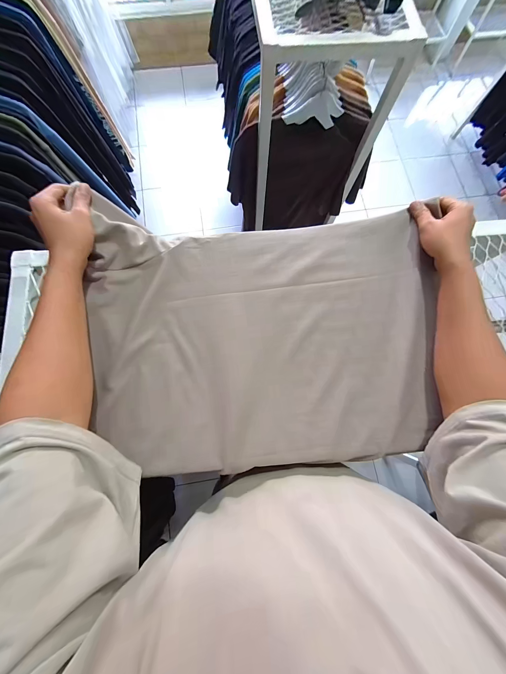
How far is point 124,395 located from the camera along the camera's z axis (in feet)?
1.237

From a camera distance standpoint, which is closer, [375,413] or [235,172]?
[375,413]

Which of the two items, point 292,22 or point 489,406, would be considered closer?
point 489,406

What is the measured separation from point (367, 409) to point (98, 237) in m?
0.516

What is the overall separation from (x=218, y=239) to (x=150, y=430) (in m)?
0.345

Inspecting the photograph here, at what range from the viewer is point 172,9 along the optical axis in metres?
1.634

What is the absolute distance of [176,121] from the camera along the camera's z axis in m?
1.862

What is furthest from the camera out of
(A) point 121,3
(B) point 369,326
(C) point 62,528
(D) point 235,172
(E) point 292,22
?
(A) point 121,3

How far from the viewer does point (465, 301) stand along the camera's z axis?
13.61 inches

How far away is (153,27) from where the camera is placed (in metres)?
1.595

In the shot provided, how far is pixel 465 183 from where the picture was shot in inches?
70.85

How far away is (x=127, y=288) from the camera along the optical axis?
16.07 inches

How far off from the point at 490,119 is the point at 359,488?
2.379 metres

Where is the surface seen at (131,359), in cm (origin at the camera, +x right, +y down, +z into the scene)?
(-20.2, 3.8, 38.9)

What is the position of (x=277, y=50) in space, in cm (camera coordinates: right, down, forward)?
(5.6, -66.6, 54.6)

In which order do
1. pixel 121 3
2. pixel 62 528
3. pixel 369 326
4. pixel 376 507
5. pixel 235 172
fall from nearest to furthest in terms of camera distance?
pixel 62 528
pixel 376 507
pixel 369 326
pixel 235 172
pixel 121 3

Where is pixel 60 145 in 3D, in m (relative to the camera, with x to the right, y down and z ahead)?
(-0.718, -0.715, 0.877)

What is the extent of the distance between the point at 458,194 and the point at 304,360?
2420 millimetres

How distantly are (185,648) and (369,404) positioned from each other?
32.8 centimetres

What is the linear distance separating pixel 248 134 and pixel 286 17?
0.827 feet

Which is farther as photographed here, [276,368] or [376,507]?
[276,368]

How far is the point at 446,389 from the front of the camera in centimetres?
35.5

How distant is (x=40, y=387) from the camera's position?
10.38 inches
